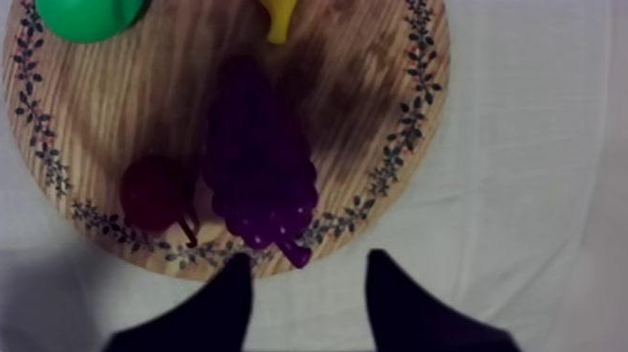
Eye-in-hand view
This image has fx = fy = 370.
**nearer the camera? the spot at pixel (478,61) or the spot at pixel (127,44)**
Looks like the spot at pixel (127,44).

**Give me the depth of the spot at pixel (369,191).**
Depth: 254 millimetres.

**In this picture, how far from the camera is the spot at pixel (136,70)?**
202 millimetres.

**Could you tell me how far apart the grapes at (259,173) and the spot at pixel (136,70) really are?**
Somewhere around 104 millimetres.

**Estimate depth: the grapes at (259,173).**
About 194 millimetres from the camera.

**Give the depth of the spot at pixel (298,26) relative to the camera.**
Maybe 215 millimetres.

